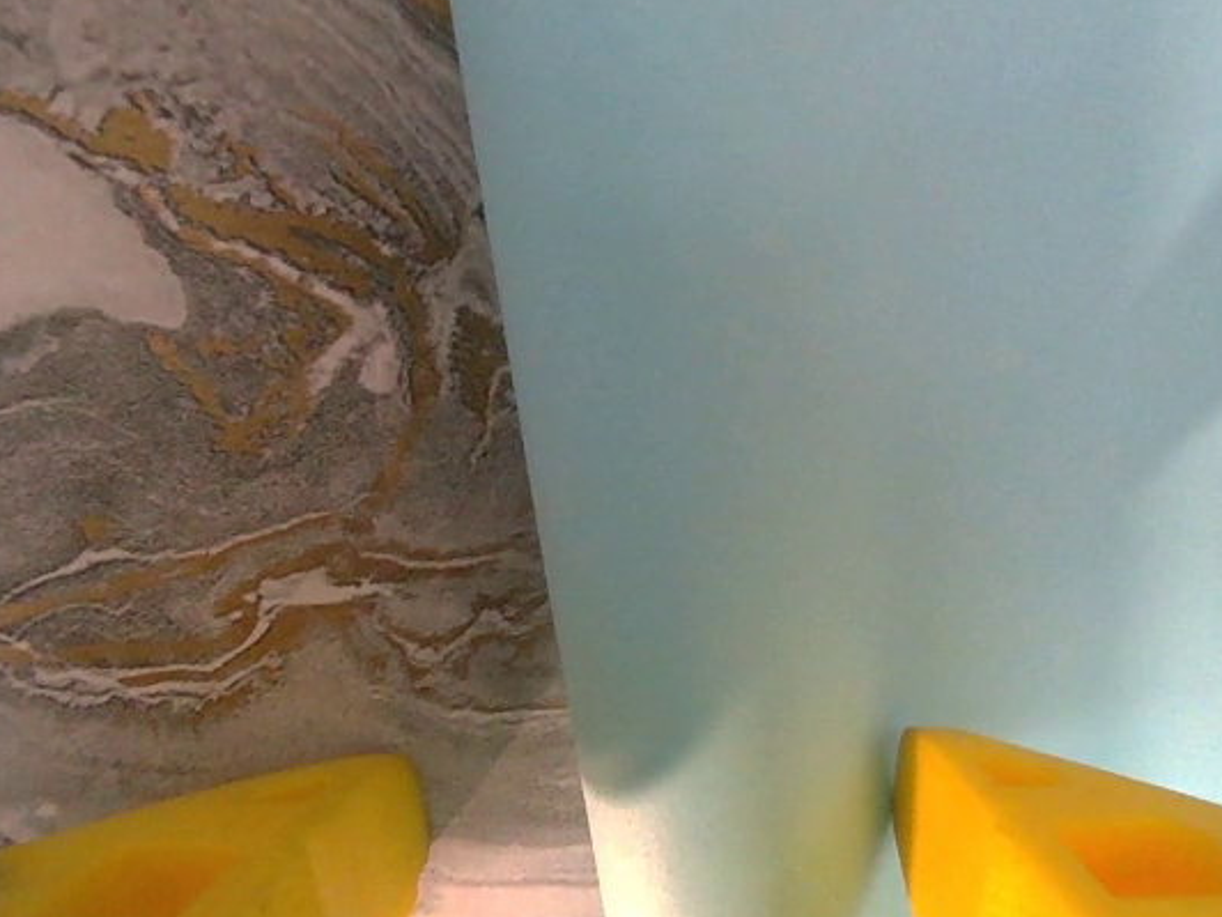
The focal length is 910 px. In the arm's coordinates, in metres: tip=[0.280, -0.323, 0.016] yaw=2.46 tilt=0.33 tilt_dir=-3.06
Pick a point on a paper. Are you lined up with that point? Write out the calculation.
Paper: pixel (894, 327)
Where the gripper would land: (638, 773)
Error right in the image ~ 0.026 m
Error up in the image ~ 0.046 m
Image right, in the arm's axes = (cos(yaw), sin(yaw)) = (cos(2.46), sin(2.46)) = (-0.777, 0.630)
Image up, in the arm's axes = (-sin(yaw), cos(yaw)) = (-0.630, -0.777)
Move = error right * image right + error up * image up = 0.026 * (-0.777, 0.630) + 0.046 * (-0.630, -0.777) = (-0.049, -0.019) m
Goal = tip + move = (0.280, -0.323) + (-0.049, -0.019) = (0.231, -0.342) m
Distance to move = sqrt((-0.049)**2 + (-0.019)**2) = 0.053 m
Lined up (within 0.02 m)? 0.053 >= 0.02, so no
